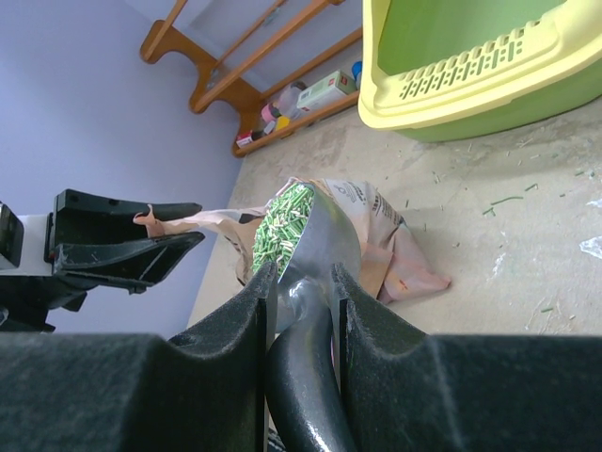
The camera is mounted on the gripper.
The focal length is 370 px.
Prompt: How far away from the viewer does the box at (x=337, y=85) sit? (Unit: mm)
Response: 594 mm from the camera.

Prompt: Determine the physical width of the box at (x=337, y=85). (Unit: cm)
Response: 4.4 cm, roughly.

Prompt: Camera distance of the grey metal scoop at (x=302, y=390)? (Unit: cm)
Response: Maybe 9.1 cm.

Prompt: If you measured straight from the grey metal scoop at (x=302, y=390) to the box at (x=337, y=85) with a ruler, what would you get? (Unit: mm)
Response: Somewhere around 575 mm.

